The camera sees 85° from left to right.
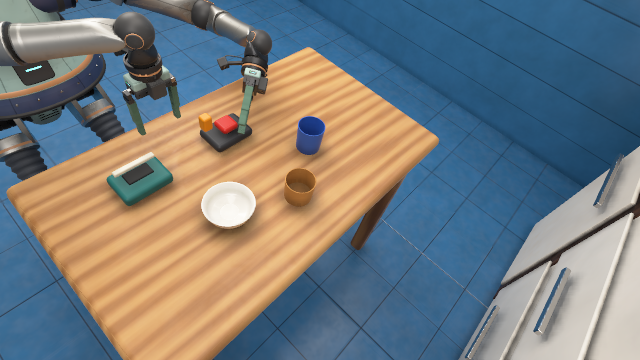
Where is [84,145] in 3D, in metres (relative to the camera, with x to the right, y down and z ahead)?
(-1.206, -0.177, 1.804)

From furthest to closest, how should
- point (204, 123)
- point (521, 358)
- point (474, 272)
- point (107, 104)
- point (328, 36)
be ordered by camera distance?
1. point (328, 36)
2. point (474, 272)
3. point (107, 104)
4. point (521, 358)
5. point (204, 123)

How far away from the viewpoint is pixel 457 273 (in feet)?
5.66

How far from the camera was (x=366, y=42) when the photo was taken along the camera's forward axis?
9.111ft

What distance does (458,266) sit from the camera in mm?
1750

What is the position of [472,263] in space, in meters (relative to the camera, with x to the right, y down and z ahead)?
(0.768, 0.421, 1.773)

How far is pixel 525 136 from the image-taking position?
2.32 meters

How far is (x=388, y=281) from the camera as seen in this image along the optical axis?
64.60 inches

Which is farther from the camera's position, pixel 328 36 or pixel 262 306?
pixel 328 36

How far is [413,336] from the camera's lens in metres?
1.51

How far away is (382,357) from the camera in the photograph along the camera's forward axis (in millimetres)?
1440

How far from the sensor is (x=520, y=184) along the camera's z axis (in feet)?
7.09

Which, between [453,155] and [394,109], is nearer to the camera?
[394,109]

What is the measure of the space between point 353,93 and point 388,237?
2.852ft

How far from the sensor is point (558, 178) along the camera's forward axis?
2249 millimetres

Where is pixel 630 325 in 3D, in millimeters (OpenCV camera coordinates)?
(649, 304, 736)

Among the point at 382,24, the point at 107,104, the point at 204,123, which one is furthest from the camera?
the point at 382,24

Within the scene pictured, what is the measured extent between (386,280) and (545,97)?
1494 millimetres

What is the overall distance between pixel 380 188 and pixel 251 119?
1.385 feet

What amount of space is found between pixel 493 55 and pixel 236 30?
72.00 inches

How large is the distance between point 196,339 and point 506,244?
1725 mm

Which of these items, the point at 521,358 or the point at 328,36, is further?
the point at 328,36

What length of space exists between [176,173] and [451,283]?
1377 mm
